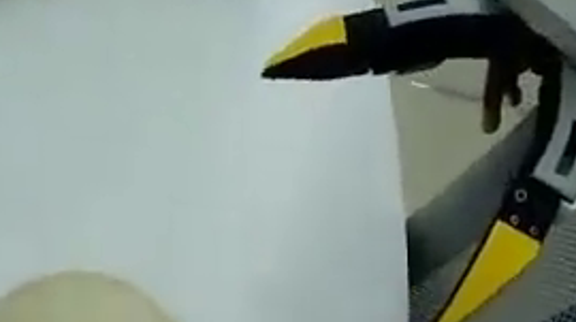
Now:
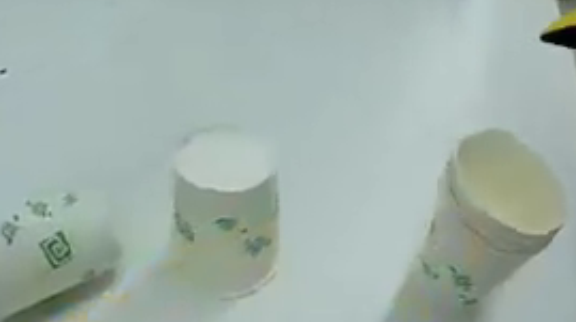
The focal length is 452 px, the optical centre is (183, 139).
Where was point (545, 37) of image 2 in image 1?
[270, 72]
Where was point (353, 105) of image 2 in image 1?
[46, 192]
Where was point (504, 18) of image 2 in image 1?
[292, 16]
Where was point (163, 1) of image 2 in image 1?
out of view
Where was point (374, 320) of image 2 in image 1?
out of view
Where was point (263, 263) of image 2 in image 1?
out of view
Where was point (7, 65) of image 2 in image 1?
out of view
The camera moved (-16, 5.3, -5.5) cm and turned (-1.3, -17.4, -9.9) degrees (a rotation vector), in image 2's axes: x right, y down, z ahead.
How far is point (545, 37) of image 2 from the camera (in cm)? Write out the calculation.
Match in image 1: (270, 72)
Lens distortion: too large to triangulate
Depth ~ 26.4 cm
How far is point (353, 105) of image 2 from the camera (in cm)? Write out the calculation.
Match in image 1: (46, 192)
Lens distortion: too large to triangulate
Depth ~ 39.0 cm
